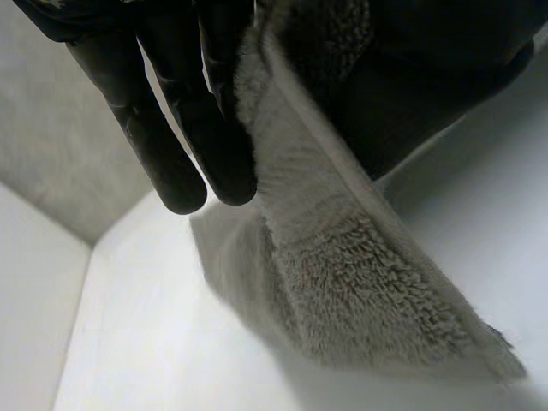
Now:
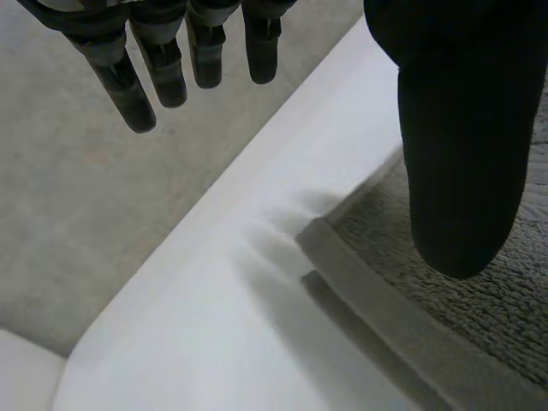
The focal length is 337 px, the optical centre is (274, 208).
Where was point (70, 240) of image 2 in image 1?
[102, 166]
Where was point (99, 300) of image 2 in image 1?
[118, 213]
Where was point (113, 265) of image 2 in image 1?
[130, 188]
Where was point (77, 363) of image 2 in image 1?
[102, 248]
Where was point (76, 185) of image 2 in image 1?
[110, 128]
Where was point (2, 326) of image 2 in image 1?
[51, 219]
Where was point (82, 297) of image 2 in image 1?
[106, 208]
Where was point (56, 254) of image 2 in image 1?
[91, 175]
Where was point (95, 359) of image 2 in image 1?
[117, 244]
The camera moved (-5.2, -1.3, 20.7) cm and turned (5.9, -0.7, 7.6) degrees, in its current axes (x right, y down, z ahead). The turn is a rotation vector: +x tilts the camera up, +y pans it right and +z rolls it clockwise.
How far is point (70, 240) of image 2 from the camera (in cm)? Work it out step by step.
Match in image 1: (102, 166)
Lens distortion: small
With the camera's turn undone = (102, 166) rotated by (-5.9, 0.7, -7.6) degrees = (106, 224)
Shift in x = 106 - 70 = 36 px
Pixels from centre = 106 - 274 = -168 px
Depth = (focal length * move right - pixels from centre * move ahead) / shift = (337 * (-5.2) - (-168) * 20.7) / 36 = (-1752.4 - (-3477.6)) / 36 = 1725.2 / 36 = 47.9 cm
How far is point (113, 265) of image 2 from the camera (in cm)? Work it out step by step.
Match in image 1: (130, 188)
Lens distortion: small
With the camera's turn undone = (130, 188) rotated by (-5.9, 0.7, -7.6) degrees = (135, 242)
Shift in y = 242 - 265 = -23 px
Pixels from centre = 242 - 208 = 34 px
Depth = (focal length * move down - pixels from centre * move ahead) / shift = (337 * (-1.3) - 34 * 20.7) / (-23) = (-438.1 - 703.8) / (-23) = -1141.9 / (-23) = 49.6 cm
